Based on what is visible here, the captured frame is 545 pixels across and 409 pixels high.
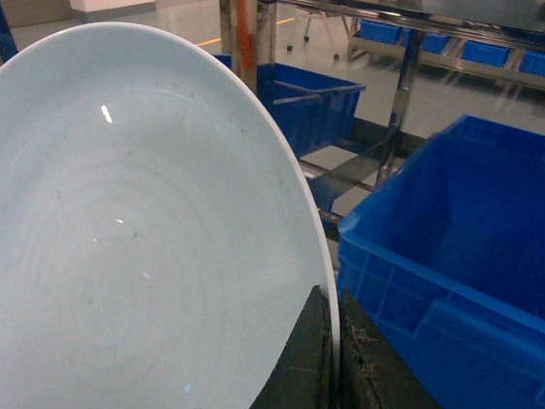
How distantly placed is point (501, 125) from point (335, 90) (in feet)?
1.483

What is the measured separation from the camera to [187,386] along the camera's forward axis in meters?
0.118

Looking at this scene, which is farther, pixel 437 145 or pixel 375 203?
pixel 437 145

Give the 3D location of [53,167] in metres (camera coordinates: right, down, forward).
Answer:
(-0.081, -0.014, 0.150)

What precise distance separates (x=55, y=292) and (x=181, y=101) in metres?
0.084

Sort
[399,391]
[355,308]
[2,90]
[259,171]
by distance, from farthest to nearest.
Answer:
[2,90] → [259,171] → [355,308] → [399,391]

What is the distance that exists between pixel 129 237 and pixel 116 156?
0.029 metres

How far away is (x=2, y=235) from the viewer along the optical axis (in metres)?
0.153

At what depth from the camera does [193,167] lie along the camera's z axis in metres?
0.126

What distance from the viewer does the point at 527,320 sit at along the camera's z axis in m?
0.298

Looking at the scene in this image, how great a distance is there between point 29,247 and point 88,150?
4.3cm

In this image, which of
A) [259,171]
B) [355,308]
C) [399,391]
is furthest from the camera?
[259,171]

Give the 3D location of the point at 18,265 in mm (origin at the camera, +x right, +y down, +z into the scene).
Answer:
(-94, 23, 150)

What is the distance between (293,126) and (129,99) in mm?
768

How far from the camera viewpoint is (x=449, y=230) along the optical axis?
71.4 centimetres

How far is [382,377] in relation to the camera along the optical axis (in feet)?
0.221

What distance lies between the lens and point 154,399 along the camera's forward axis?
12.3 cm

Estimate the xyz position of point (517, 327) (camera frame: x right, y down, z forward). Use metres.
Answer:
(0.197, 0.099, 0.301)

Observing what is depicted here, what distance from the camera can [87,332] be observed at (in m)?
0.139

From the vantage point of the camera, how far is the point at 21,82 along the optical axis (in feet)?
0.458

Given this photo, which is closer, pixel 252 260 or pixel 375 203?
pixel 252 260

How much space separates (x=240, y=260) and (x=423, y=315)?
11.55 inches

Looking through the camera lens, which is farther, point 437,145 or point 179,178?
point 437,145
